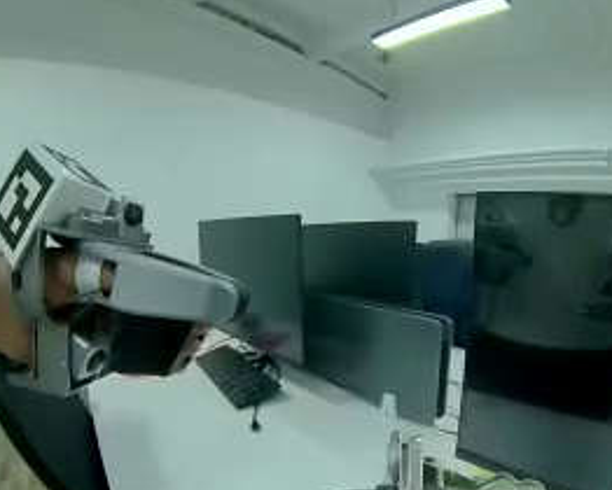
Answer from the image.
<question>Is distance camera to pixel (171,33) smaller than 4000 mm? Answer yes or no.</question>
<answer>Yes</answer>
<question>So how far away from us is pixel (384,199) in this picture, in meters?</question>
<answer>Approximately 4.584 m.</answer>
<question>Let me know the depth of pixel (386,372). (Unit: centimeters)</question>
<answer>The depth is 76.5 cm.</answer>
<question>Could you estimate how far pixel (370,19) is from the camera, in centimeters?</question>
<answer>Estimated at 339.9 cm.</answer>
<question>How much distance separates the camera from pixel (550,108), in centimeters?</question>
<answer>I'd say 283.2 cm.</answer>
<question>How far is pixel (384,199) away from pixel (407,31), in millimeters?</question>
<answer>I get 2276 mm.</answer>
